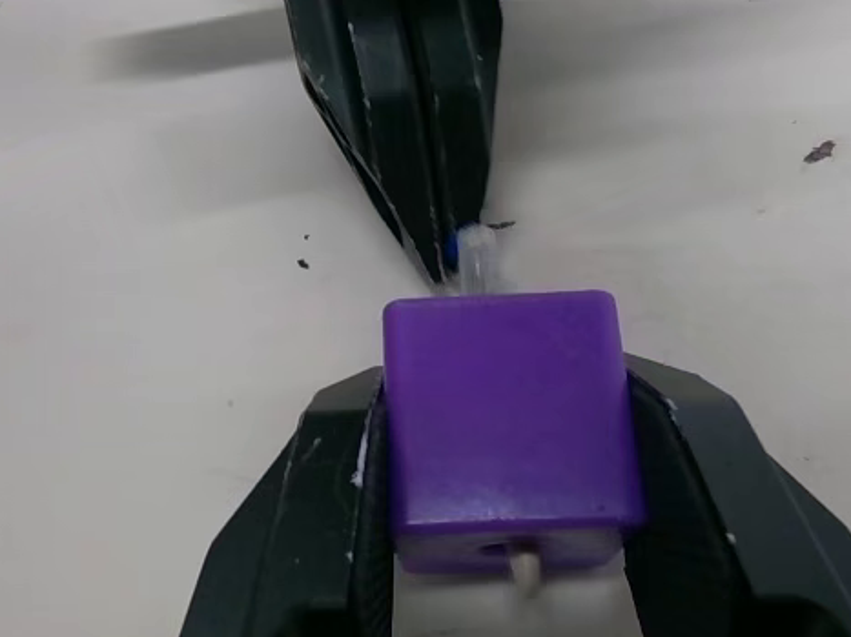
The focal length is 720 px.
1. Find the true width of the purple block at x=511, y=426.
2.7 centimeters
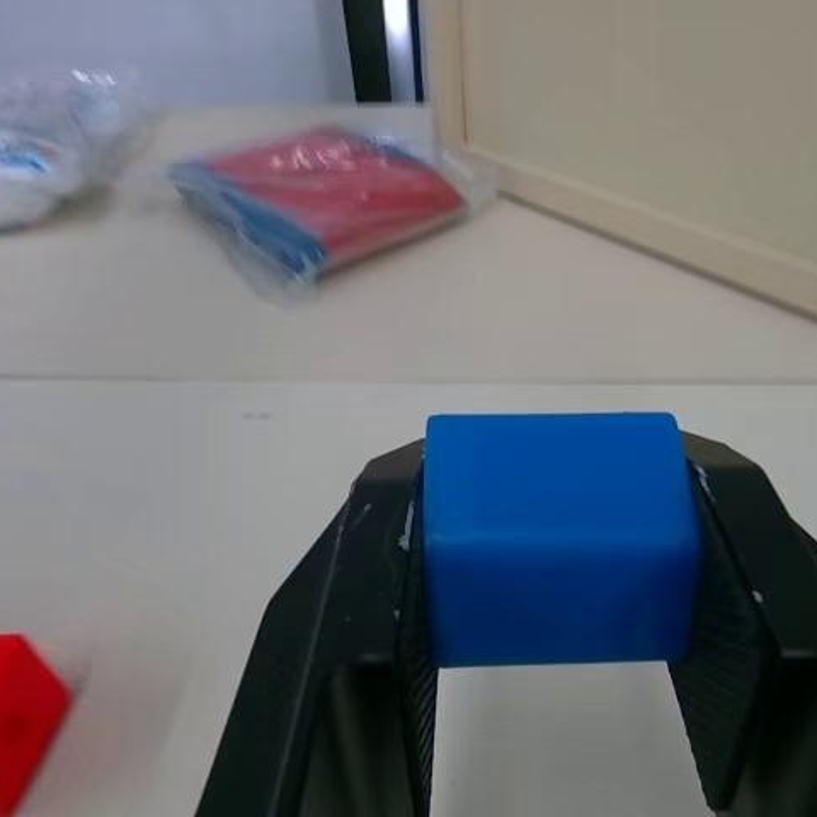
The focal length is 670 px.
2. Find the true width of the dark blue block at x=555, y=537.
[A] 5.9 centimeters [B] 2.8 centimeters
[B]
